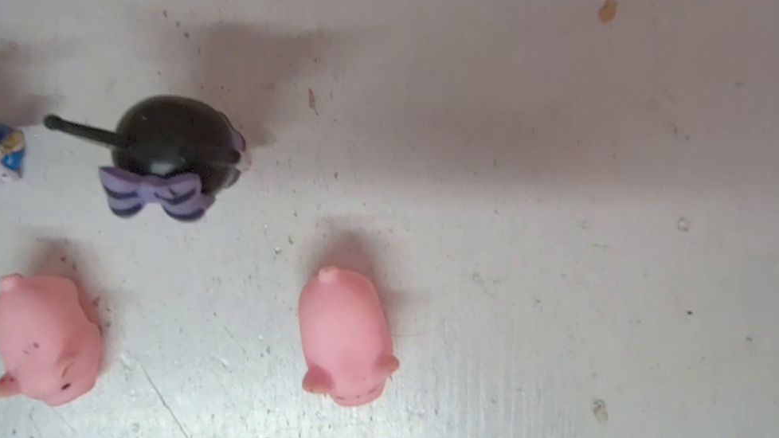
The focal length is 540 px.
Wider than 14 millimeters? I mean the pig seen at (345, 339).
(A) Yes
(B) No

A

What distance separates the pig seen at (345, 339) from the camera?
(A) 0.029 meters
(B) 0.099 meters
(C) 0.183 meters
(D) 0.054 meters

C

